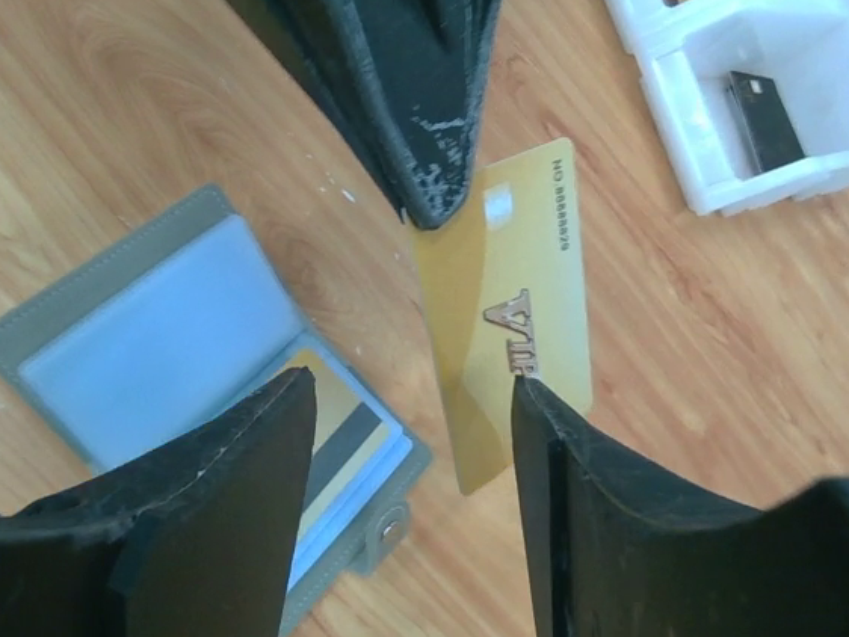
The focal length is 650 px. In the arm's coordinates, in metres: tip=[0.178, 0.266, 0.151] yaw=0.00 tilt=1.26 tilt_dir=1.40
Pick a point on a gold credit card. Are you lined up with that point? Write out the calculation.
Gold credit card: pixel (497, 263)
Spot straight below the gripper: (266, 456)
Offset right in the image ~ 0.019 m
Offset up in the image ~ 0.031 m
Image right, in the arm's axes = (cos(yaw), sin(yaw)) = (cos(0.00), sin(0.00)) = (1.000, 0.000)
Image up, in the arm's axes = (-sin(yaw), cos(yaw)) = (0.000, 1.000)
Move = offset right * image right + offset up * image up = 0.019 * (1.000, 0.000) + 0.031 * (0.000, 1.000) = (0.019, 0.031) m
Target = tip + move = (0.178, 0.266) + (0.019, 0.031) = (0.197, 0.297) m
Distance to move = sqrt(0.019**2 + 0.031**2) = 0.036 m
Lined up (within 0.02 m)? 0.036 >= 0.02, so no
